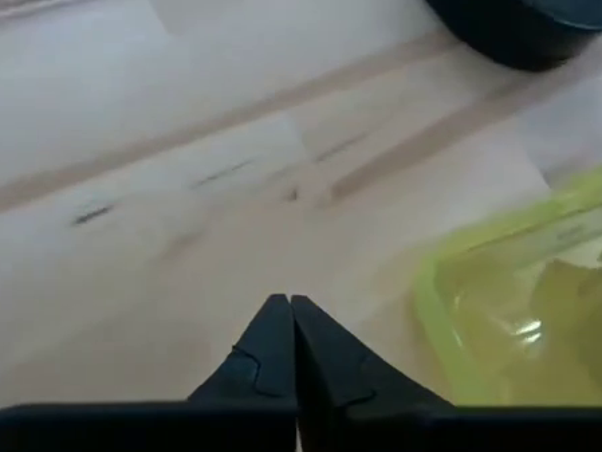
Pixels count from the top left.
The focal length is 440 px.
Q1. Relative to the TCP, is the box at pixel (x=562, y=294) off to the right?
[a] No [b] Yes
A1. b

Q2. How much reach is still needed along the approach axis to get level with the box at pixel (x=562, y=294)?
[a] 76 mm [b] 35 mm
A2. a

